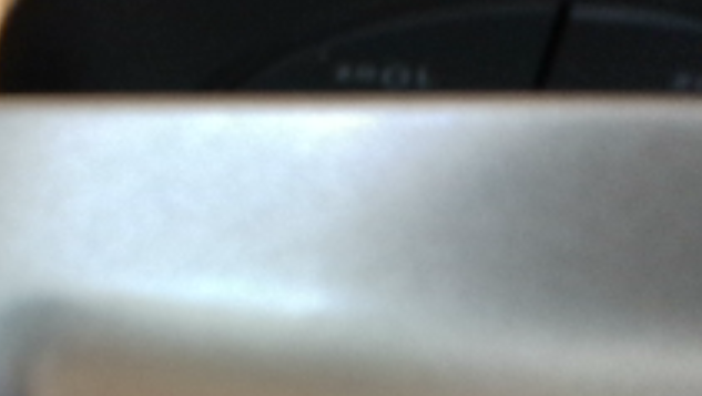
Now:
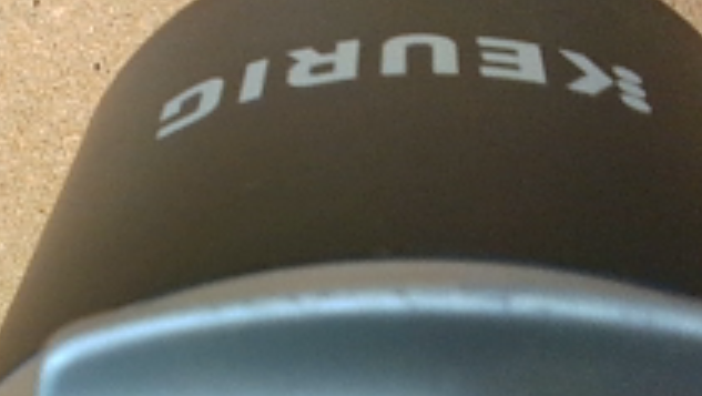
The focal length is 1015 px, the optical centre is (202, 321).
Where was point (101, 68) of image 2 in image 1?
out of view
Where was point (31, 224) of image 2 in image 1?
out of view
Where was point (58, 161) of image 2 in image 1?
out of view
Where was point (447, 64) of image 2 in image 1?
out of view
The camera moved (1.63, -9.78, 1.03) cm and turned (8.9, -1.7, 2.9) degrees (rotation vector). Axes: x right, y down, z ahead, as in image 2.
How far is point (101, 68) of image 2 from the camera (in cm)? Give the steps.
Same point in image 1: out of view, so can't triangulate
Depth: about 38.5 cm
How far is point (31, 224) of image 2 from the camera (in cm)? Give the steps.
Same point in image 1: out of view, so can't triangulate
Depth: about 43.8 cm
